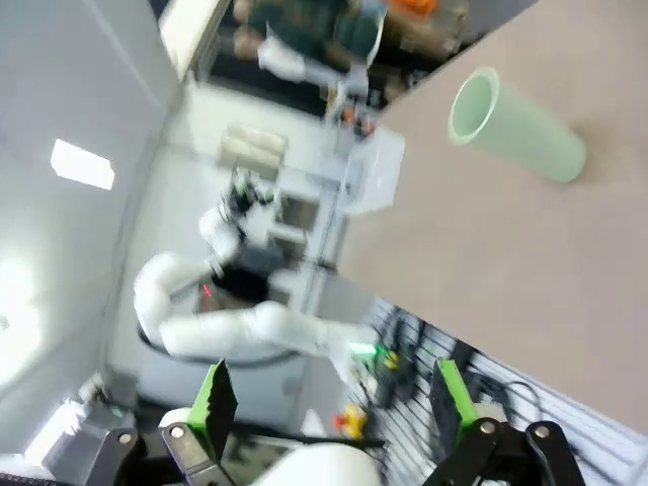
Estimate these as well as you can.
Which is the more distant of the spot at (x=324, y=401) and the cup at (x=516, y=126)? The farther one is the spot at (x=324, y=401).
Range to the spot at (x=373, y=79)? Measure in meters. Its depth is about 2.338 m.
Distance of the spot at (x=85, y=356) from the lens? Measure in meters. 3.014 m or so.
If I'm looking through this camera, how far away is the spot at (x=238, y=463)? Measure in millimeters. 1109 mm or so.
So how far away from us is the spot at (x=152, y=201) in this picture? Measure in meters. Its depth is about 3.731 m.
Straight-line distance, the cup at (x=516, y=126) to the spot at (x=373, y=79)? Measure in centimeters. Approximately 230.3 cm.
